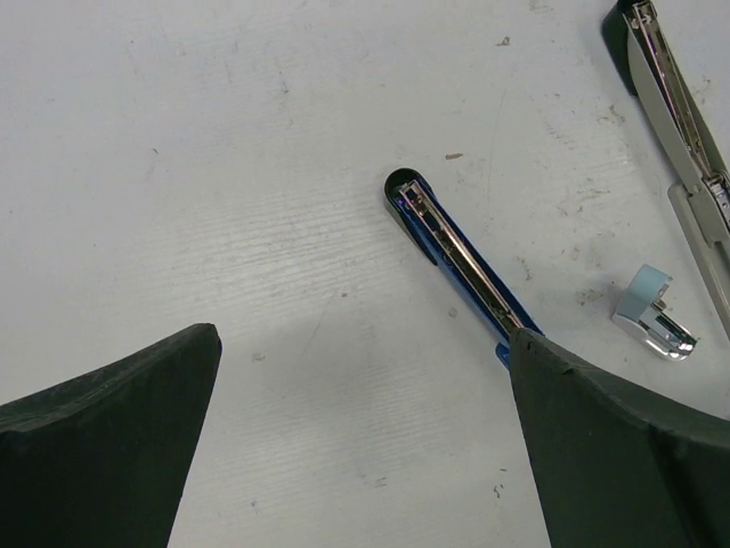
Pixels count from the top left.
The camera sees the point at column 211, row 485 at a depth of 33 cm.
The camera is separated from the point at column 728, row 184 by 33 cm.
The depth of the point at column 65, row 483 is 8 cm.
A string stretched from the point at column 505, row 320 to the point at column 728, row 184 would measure 18 cm.
